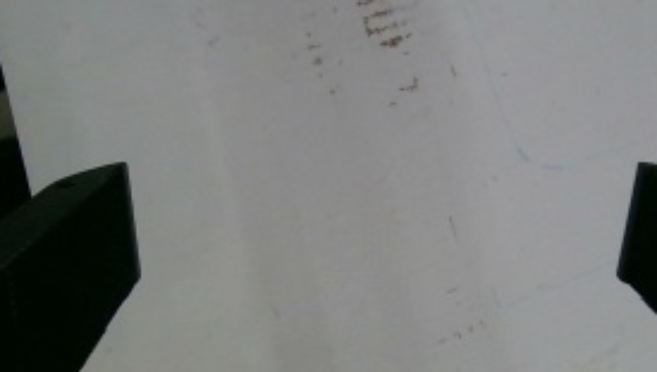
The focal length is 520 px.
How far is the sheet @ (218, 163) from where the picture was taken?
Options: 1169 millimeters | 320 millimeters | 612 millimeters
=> 320 millimeters
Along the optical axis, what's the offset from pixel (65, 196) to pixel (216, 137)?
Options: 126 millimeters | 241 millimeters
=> 241 millimeters
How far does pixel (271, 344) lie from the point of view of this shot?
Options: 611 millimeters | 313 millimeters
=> 313 millimeters
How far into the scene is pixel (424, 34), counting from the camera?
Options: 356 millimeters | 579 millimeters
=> 356 millimeters
